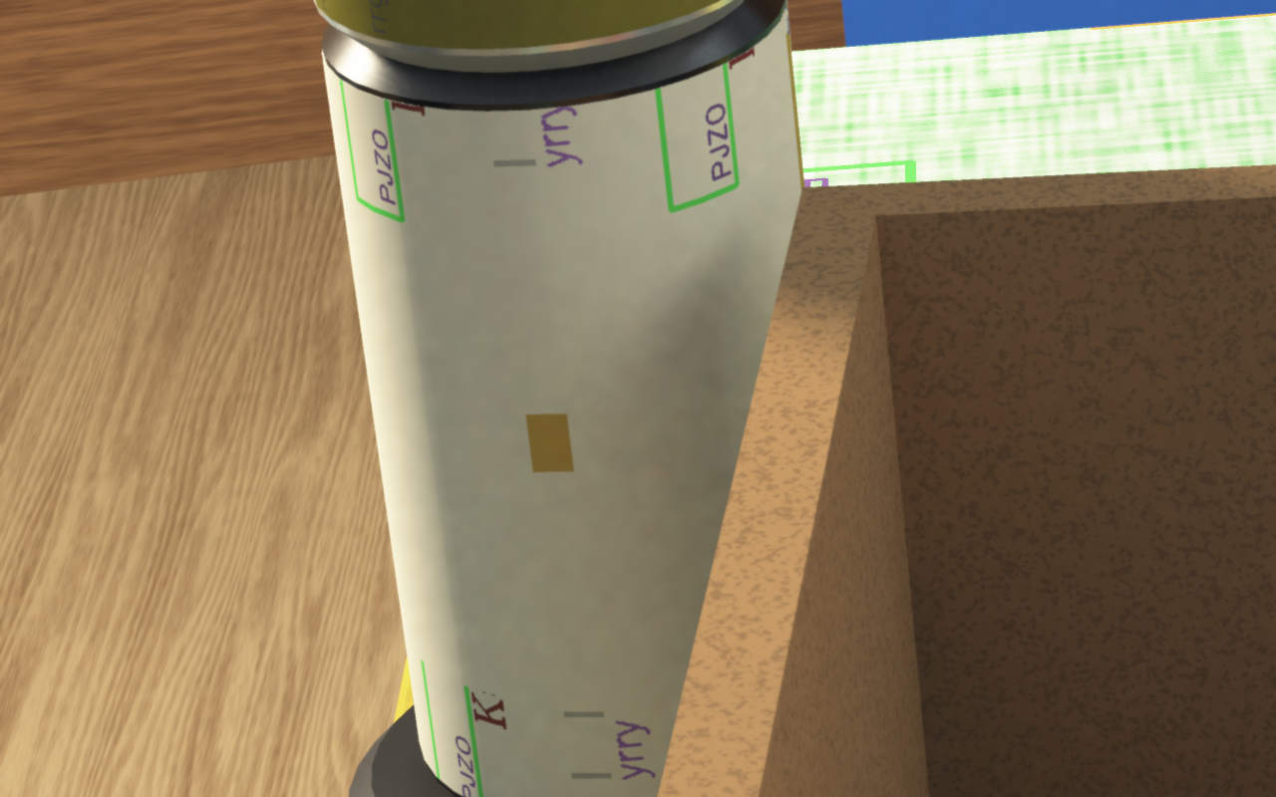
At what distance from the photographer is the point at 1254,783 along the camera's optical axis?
2.318ft

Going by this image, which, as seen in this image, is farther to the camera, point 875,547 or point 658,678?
point 658,678

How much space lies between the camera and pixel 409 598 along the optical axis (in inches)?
28.80

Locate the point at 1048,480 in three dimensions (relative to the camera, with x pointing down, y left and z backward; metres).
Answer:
(0.011, -0.057, -0.690)

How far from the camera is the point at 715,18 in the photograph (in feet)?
2.242

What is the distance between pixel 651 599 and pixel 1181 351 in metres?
0.086

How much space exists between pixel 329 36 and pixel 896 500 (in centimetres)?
10.4

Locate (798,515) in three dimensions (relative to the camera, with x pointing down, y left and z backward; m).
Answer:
(0.014, -0.019, -0.596)

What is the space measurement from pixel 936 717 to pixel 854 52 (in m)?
0.505

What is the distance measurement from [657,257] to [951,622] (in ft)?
0.219

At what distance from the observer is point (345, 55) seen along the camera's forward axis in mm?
696

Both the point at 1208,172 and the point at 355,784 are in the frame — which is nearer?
the point at 1208,172

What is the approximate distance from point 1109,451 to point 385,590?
196.8cm

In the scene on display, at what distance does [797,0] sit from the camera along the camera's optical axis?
318.5 cm

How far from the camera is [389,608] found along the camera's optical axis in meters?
2.623

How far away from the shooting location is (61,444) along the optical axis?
285.0cm

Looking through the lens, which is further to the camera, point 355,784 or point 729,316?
point 355,784

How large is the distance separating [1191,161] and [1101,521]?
0.433 m

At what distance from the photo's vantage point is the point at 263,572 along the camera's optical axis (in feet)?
8.782

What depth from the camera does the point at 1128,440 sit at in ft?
2.249

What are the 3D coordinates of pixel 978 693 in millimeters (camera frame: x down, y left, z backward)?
(42, -48, -706)
